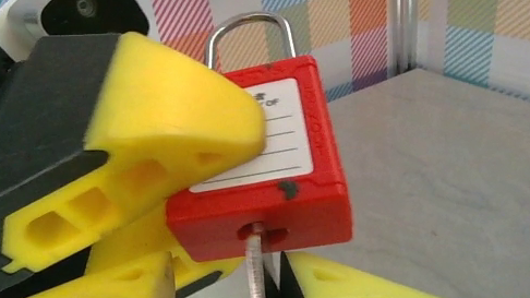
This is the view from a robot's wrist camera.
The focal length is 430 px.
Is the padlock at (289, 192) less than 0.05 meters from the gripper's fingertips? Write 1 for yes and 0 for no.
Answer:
1
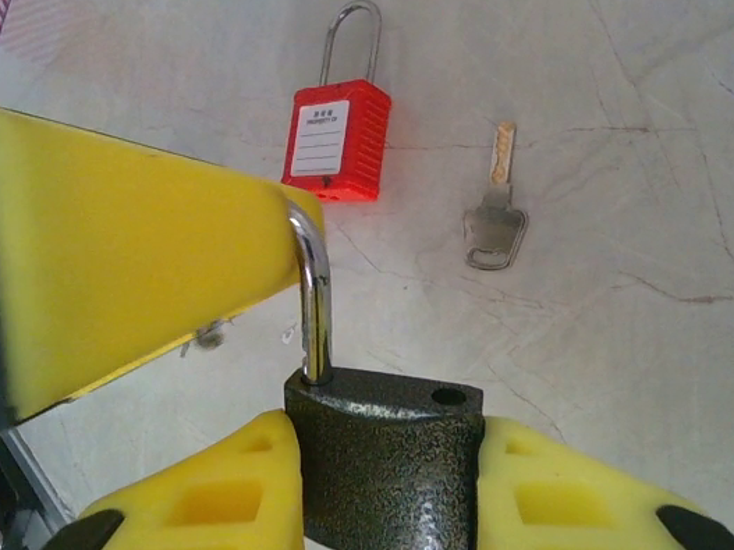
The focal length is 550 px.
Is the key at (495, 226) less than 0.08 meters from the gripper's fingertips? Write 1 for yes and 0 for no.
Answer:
0
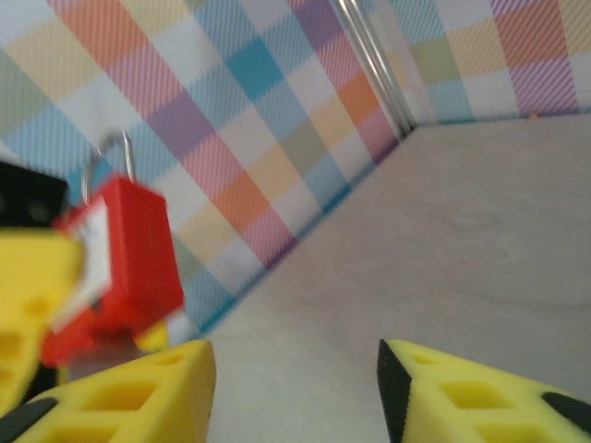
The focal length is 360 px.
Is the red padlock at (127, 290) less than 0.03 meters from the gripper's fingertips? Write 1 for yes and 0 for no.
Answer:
0
